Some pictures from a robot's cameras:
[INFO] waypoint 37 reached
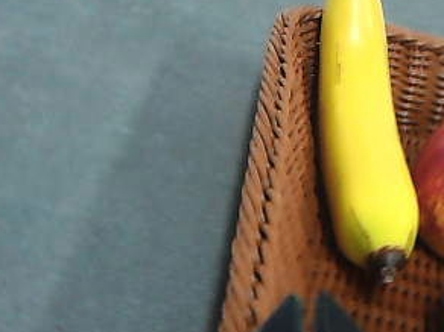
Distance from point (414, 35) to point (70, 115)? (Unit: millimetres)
200 millimeters
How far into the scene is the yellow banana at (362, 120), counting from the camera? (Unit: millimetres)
320 millimeters
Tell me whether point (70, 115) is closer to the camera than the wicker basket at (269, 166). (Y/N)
N
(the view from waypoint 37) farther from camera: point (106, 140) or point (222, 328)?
point (106, 140)
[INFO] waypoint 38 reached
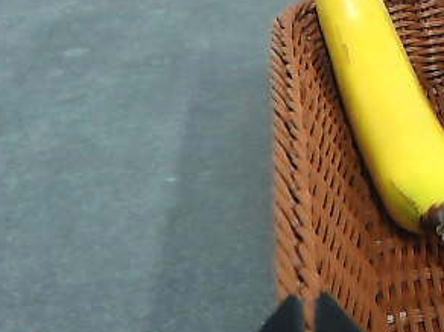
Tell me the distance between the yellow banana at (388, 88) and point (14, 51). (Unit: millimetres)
347 millimeters
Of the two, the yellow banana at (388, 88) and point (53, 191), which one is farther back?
point (53, 191)
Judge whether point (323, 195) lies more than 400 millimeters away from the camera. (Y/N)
N
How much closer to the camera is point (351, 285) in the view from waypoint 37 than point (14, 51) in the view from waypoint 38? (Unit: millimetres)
267 millimeters
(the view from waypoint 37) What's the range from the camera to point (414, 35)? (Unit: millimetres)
397 millimeters
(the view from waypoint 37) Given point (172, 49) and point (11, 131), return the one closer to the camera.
point (11, 131)
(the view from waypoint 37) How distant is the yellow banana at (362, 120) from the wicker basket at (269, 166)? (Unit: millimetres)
78 millimeters
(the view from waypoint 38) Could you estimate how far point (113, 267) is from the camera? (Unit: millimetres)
328 millimeters
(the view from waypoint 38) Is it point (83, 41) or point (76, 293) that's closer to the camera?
point (76, 293)
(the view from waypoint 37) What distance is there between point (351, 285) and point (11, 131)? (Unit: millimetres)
181 millimeters
